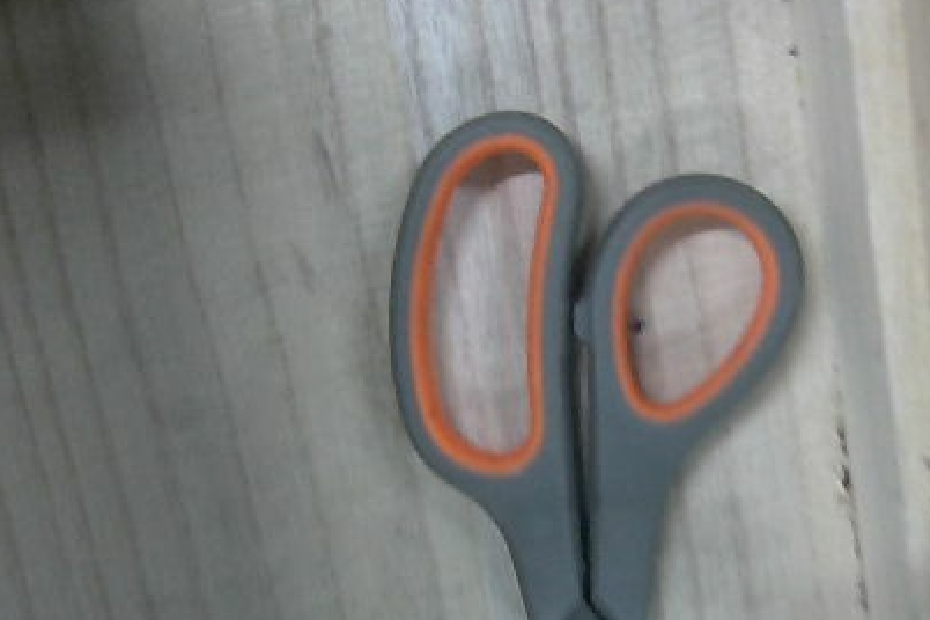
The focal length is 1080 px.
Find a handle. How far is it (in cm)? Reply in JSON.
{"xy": [523, 482], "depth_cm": 20.8}
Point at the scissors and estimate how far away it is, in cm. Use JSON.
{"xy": [579, 489], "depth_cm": 21.1}
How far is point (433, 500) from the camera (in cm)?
21.8
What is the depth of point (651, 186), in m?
0.208
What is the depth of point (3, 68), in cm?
20.4
